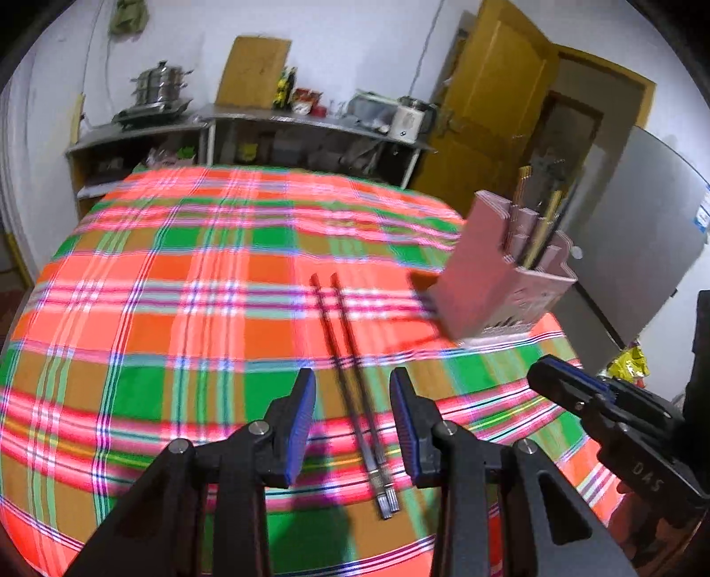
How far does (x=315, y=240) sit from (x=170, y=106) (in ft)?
3.531

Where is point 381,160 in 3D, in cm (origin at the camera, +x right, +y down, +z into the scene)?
(16.6, -81.4, 160.3)

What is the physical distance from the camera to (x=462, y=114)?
125.0 cm

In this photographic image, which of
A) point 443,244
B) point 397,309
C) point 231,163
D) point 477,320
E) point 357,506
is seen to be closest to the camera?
point 357,506

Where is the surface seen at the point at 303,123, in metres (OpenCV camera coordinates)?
(-0.214, -0.706, 1.005)

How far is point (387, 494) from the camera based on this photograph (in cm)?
14.6

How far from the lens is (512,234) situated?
0.204 metres

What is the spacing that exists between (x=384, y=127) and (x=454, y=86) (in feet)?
1.598

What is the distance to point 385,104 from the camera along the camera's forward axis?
47.88 inches

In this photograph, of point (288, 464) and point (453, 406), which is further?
point (453, 406)

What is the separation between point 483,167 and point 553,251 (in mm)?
1625

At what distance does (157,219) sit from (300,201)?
214 millimetres

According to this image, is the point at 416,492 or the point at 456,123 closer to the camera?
the point at 416,492

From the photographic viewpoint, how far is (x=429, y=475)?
0.202 feet

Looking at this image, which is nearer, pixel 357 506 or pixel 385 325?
pixel 357 506

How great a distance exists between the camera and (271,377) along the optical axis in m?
0.192

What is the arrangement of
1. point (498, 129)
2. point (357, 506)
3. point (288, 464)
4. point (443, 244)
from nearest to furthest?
point (288, 464) → point (357, 506) → point (443, 244) → point (498, 129)

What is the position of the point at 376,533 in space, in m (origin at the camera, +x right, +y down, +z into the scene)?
(0.015, 0.157, 0.124)

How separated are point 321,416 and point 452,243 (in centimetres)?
36.7

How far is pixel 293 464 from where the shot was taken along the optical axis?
67 millimetres

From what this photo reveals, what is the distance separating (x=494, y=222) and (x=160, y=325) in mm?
308

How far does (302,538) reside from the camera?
0.366 ft

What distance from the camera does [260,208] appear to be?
35.3cm
